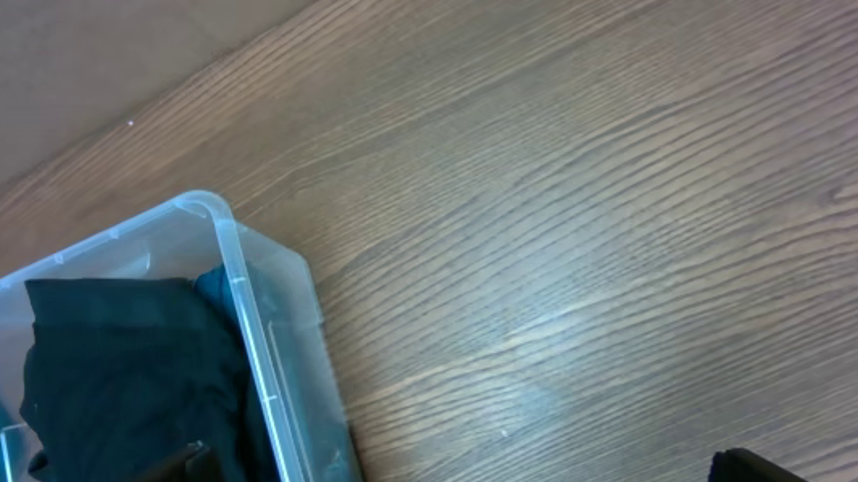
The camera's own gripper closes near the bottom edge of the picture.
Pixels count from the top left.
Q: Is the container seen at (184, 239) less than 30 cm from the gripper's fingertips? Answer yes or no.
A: No.
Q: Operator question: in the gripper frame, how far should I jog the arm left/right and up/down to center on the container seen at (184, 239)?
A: Left: 21.3 cm; down: 6.2 cm.
